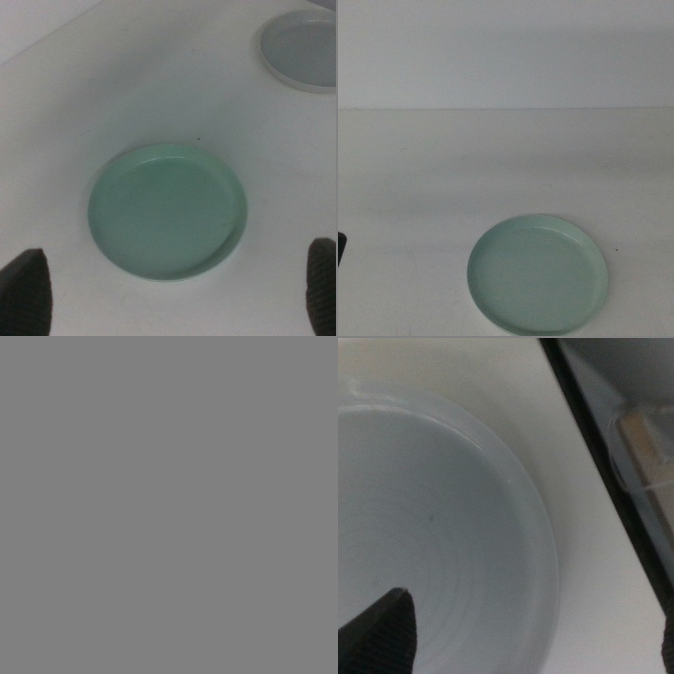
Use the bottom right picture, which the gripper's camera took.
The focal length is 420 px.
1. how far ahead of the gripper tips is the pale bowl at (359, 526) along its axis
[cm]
8.8cm
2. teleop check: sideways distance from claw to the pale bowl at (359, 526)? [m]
0.084m left
